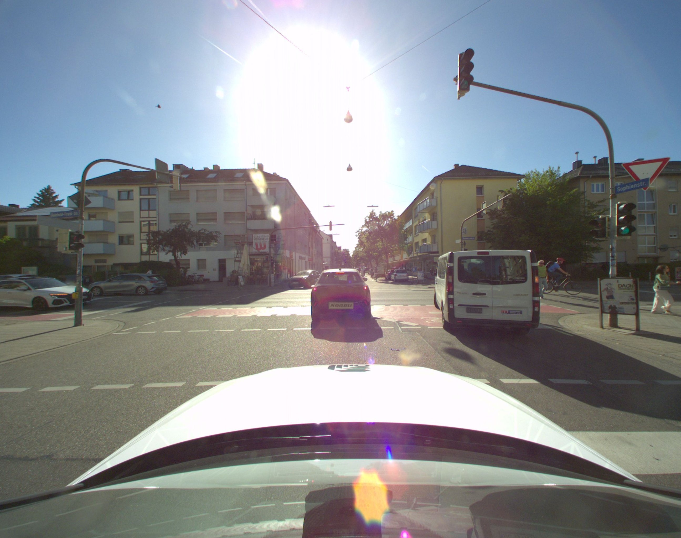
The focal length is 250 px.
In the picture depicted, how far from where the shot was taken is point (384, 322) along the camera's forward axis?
23.2 ft

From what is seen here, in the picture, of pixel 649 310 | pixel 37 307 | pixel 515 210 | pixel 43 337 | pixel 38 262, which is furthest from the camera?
pixel 38 262

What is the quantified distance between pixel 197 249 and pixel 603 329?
3510cm

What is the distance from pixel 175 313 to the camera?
974 centimetres

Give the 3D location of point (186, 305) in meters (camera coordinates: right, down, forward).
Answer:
(-7.26, 1.72, 11.64)

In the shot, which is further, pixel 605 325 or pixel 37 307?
pixel 37 307

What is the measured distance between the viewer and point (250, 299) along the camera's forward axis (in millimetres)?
13039

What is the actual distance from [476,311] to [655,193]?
43.0 m

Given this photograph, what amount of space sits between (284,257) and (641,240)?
145 ft

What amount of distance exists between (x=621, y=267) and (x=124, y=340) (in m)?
34.7

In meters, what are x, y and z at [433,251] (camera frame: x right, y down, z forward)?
(10.69, -1.98, 31.00)

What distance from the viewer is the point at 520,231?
1007 inches

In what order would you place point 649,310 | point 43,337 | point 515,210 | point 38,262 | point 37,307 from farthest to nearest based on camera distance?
1. point 38,262
2. point 515,210
3. point 37,307
4. point 649,310
5. point 43,337

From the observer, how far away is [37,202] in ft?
218

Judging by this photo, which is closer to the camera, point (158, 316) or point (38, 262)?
point (158, 316)

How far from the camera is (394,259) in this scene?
2294 inches

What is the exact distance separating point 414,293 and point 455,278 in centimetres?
886

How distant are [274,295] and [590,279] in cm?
2759

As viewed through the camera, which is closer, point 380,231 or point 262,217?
point 262,217

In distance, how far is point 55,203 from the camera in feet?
222

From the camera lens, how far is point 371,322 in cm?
715

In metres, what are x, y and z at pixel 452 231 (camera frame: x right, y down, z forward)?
(12.88, -4.22, 30.52)

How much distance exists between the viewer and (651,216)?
100 ft
